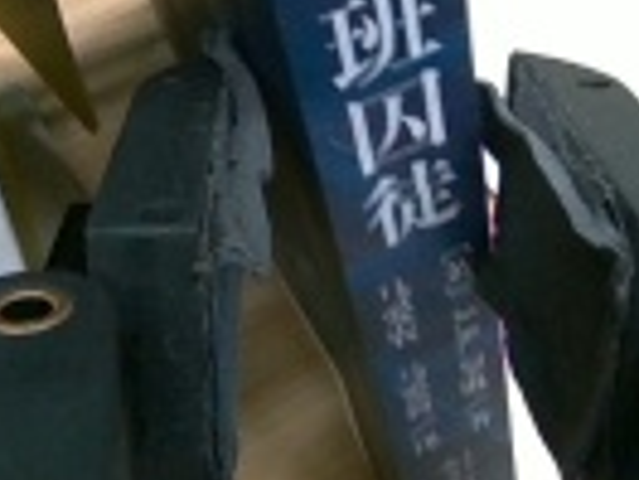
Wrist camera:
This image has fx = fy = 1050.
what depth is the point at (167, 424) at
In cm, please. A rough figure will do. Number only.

8

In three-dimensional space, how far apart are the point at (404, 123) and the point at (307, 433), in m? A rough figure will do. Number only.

0.09

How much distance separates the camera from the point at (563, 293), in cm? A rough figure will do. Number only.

9

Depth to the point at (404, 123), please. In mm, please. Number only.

94

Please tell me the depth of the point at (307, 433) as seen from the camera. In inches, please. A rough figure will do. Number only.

7

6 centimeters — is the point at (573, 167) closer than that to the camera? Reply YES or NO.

NO

